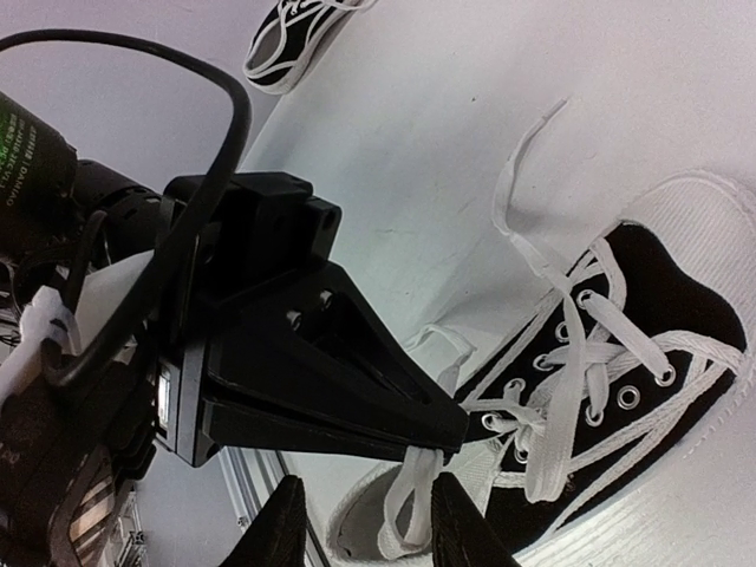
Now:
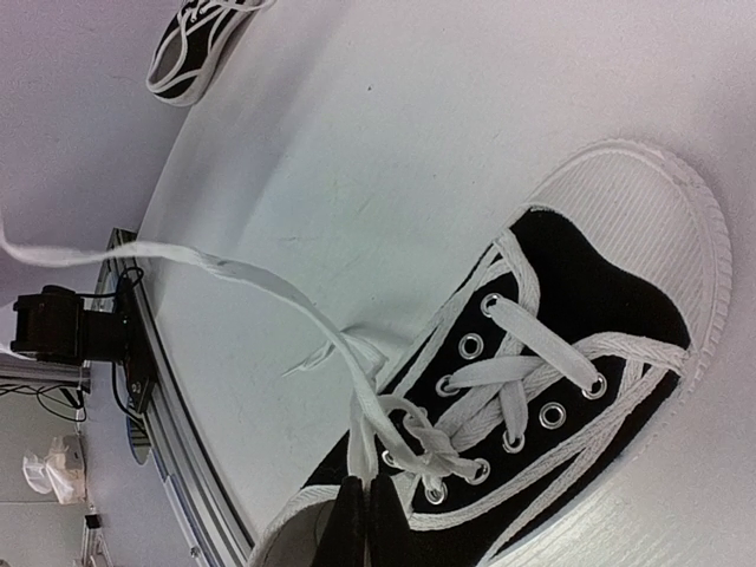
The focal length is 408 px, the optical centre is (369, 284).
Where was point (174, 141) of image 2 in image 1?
[261, 126]
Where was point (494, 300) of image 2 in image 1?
[588, 295]
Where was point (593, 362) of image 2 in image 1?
[666, 354]
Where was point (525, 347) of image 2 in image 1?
[611, 336]
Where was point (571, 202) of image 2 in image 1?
[657, 220]
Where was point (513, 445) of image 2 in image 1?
[593, 419]
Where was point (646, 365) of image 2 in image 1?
[709, 361]
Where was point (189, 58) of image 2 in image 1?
[287, 49]
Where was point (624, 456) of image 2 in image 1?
[683, 443]
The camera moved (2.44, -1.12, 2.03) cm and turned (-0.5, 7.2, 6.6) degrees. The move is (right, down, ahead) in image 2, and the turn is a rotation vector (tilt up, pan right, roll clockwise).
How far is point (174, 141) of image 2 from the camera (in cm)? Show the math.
Match in image 1: (261, 126)
Lens distortion: too large to triangulate
Depth ≈ 52.0 cm
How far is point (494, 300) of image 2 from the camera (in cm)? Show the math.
Match in image 1: (588, 295)
Lens distortion: too large to triangulate
Depth ≈ 13.1 cm
